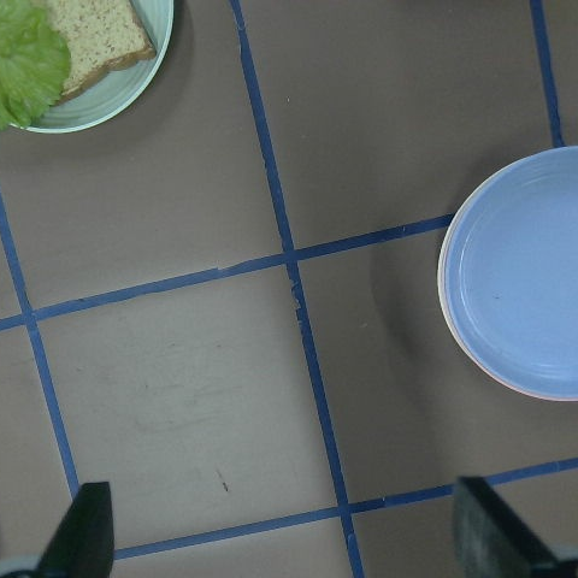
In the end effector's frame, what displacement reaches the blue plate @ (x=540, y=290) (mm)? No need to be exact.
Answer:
Right by 248 millimeters; up by 21 millimeters; forward by 329 millimeters
